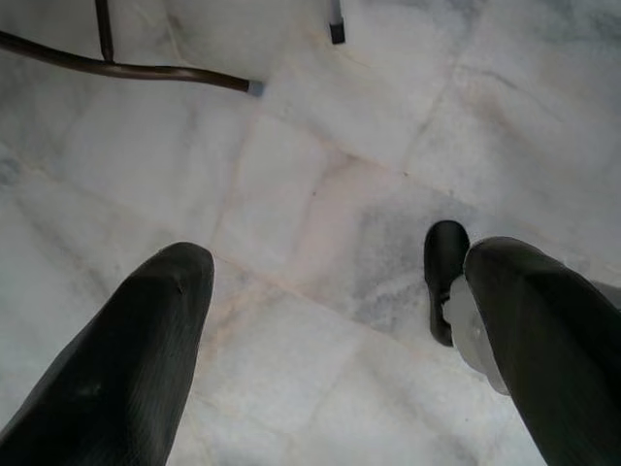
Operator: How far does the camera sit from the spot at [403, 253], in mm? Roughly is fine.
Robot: About 631 mm.
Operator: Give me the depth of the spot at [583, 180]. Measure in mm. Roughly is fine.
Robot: About 602 mm.
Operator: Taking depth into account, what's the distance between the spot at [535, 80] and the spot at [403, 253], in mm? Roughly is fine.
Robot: About 338 mm.
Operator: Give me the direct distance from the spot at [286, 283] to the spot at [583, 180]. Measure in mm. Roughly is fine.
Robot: About 488 mm.
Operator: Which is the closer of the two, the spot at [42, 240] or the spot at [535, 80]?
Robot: The spot at [535, 80].
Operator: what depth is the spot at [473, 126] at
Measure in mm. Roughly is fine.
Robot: About 621 mm.
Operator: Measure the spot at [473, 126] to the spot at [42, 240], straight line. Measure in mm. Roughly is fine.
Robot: About 785 mm.
